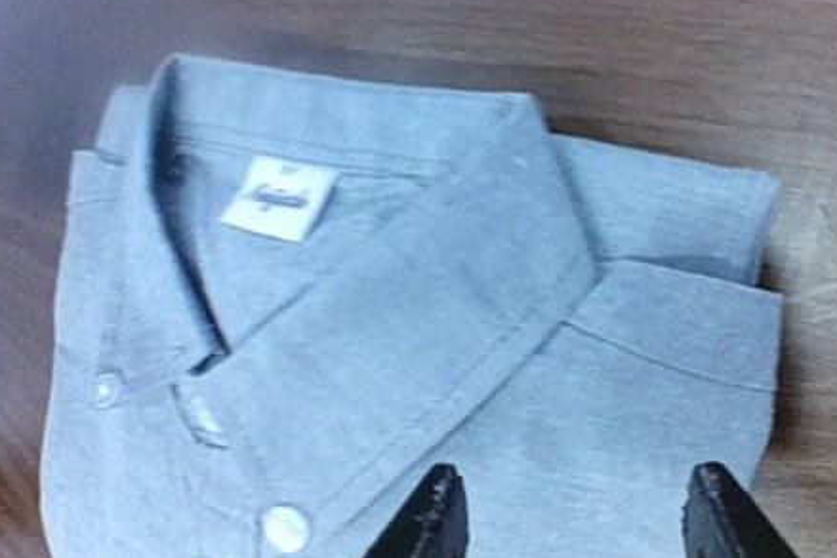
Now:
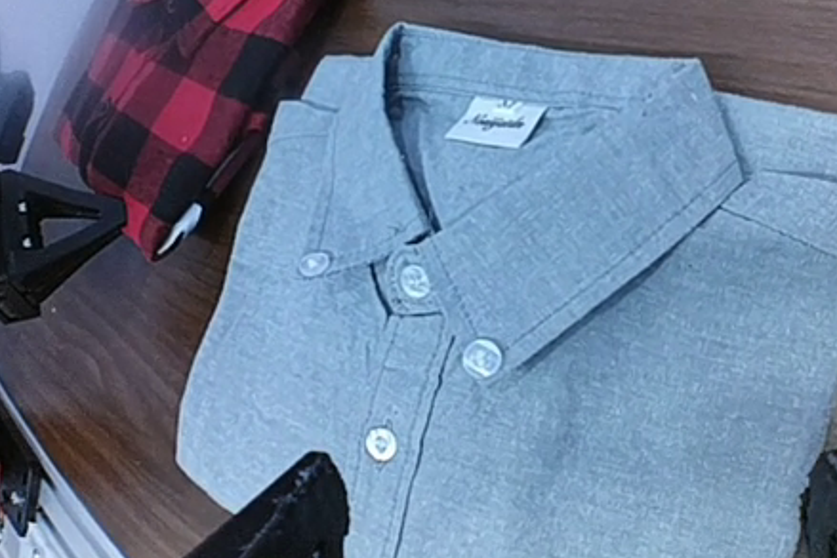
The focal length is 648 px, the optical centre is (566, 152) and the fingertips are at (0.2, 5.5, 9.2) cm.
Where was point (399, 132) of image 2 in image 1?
[175, 211]
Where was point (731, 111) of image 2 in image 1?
[579, 171]
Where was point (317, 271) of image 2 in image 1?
[107, 401]
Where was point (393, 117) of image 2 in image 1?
[170, 185]
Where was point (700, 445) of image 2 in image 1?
out of view
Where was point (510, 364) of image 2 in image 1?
[318, 536]
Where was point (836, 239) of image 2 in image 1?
[727, 360]
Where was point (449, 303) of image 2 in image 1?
[241, 455]
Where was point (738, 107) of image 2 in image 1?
[589, 164]
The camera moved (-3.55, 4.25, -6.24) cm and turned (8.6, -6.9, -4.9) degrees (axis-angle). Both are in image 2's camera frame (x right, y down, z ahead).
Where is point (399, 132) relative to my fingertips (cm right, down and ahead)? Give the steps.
Match in image 1: (175, 211)
Lens distortion: large, but it has little effect on this depth
With the camera's turn undone = (175, 211) rotated by (-8.6, 6.9, 4.9) degrees = (261, 275)
Shift in y = 275 - 132 = 143 px
Pixels from centre = 275 - 152 = 123 px
Depth = (focal length * move down - pixels from centre * move ahead) / shift = (648 * 4.25 - 123 * (-6.24)) / 143 = (2754 - (-767.52)) / 143 = 3521.52 / 143 = 24.6 cm
Right of the camera: about -6.5 cm
Down from the camera: about -0.8 cm
Offset = (right, down, depth) - fingertips = (-6.5, -0.8, 24.6) - (0.2, 5.5, 9.2) = (-6.7, -6.3, 15.4) cm
If I closed now, would that point be between the fingertips? no
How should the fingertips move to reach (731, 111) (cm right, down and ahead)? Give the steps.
Match in image 1: (579, 171)
Lens distortion: small
With the camera's turn undone = (579, 171) rotated by (-8.6, 6.9, 4.9) degrees = (653, 275)
Shift in y = 275 - 111 = 164 px
Pixels from centre = 275 - 152 = 123 px
Depth = (focal length * move down - pixels from centre * move ahead) / shift = (648 * 4.25 - 123 * (-6.24)) / 164 = (2754 - (-767.52)) / 164 = 3521.52 / 164 = 21.5 cm
Right of the camera = (x - centre x) * depth / focal length = (731 - 566) * 21.5 / 648 = 5.5 cm
Down from the camera = (y - centre y) * depth / focal length = (111 - 152) * 21.5 / 648 = -1.4 cm
Offset = (right, down, depth) - fingertips = (5.5, -1.4, 21.5) - (0.2, 5.5, 9.2) = (5.3, -6.9, 12.3) cm
If I closed now, would that point be between the fingertips? no
